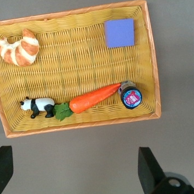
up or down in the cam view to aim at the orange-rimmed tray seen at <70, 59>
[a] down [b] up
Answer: b
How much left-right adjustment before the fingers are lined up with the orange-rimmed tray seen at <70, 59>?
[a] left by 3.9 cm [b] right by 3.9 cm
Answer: a
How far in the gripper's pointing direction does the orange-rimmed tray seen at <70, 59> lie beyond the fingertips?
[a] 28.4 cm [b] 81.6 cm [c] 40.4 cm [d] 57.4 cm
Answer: c
